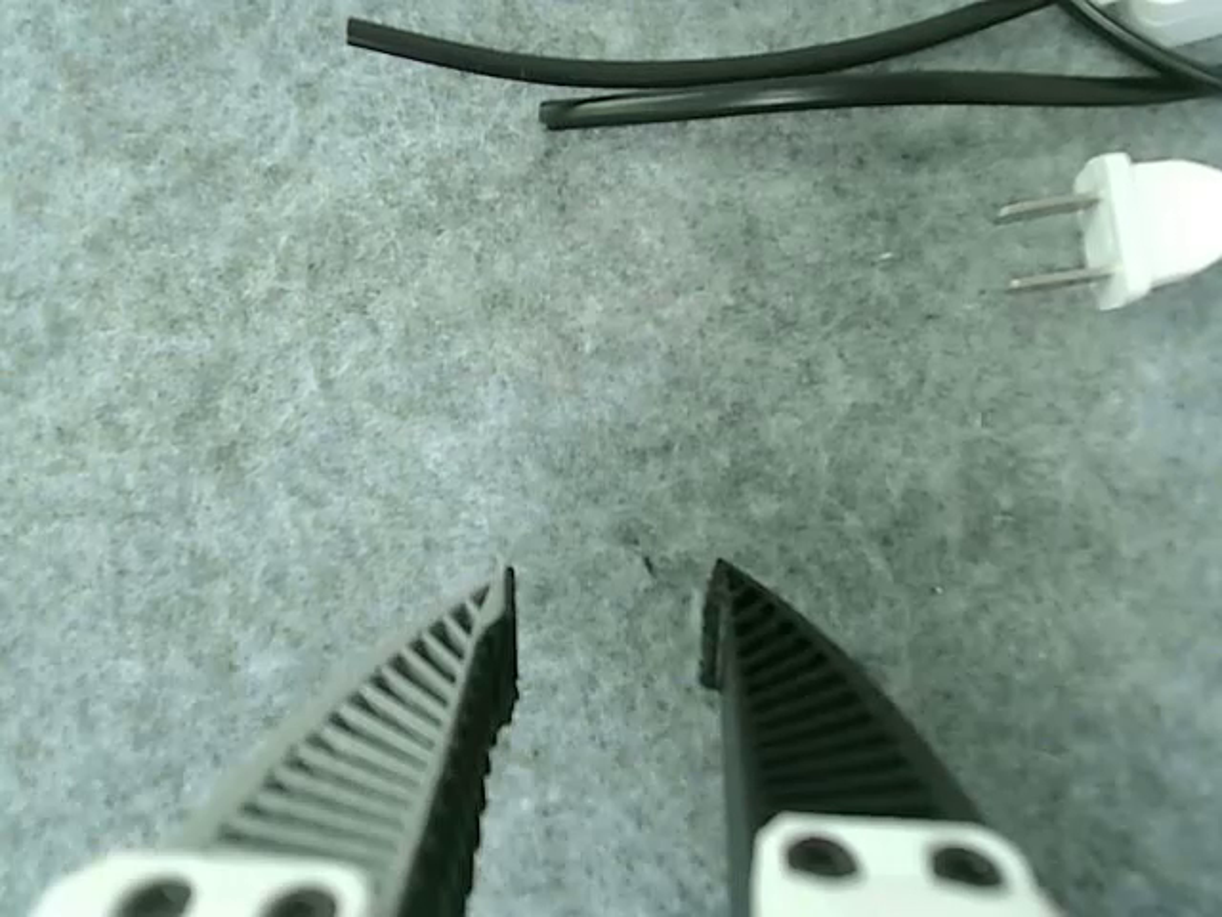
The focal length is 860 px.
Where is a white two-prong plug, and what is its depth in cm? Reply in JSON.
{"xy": [1148, 214], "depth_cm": 13.9}
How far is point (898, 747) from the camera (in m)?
0.09
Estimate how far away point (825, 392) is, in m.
0.15
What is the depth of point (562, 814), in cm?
14.9
